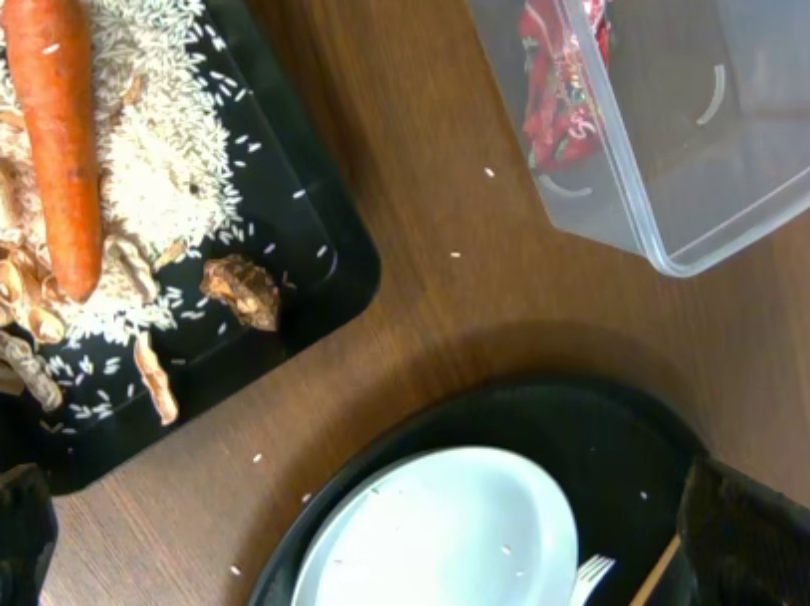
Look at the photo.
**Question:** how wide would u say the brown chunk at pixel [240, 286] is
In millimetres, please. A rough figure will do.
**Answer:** 24 millimetres

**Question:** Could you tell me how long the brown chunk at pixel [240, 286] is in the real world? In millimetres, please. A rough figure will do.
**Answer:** 43 millimetres

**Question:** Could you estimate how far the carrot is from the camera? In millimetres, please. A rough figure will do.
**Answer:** 249 millimetres

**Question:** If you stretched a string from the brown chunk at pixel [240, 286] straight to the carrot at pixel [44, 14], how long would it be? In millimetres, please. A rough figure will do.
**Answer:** 137 millimetres

